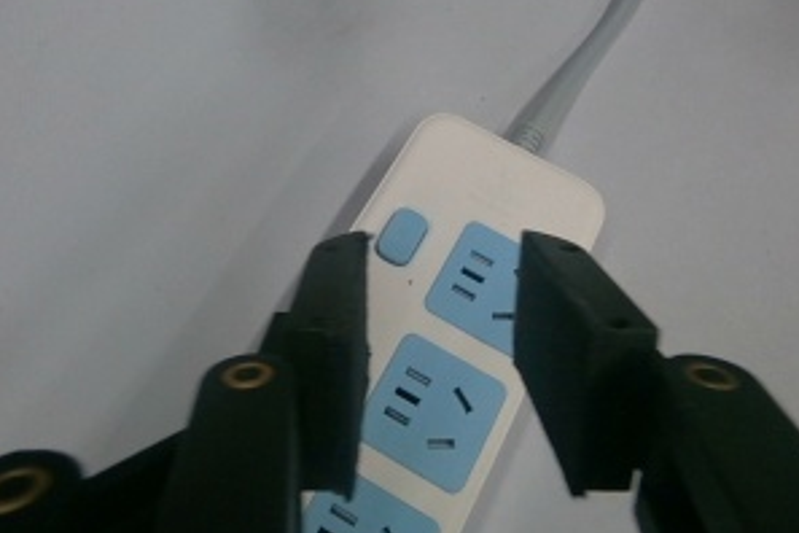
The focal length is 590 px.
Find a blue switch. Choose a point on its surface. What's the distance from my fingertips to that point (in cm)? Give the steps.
Where the fingertips would meet: at (440, 281), depth ≈ 11.4 cm
Blue switch: at (402, 238), depth ≈ 18.7 cm
Forward = object depth - fingertip depth = 18.7 - 11.4 = 7.3 cm
Right of the fingertips ≈ -0.6 cm
Down from the fingertips ≈ -0.9 cm
Distance = √(forward² + right² + down²) = √(7.3² + (-0.6)² + (-0.9)²) = 7.4 cm
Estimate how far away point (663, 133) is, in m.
0.242
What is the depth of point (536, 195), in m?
0.196
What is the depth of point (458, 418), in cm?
16.9
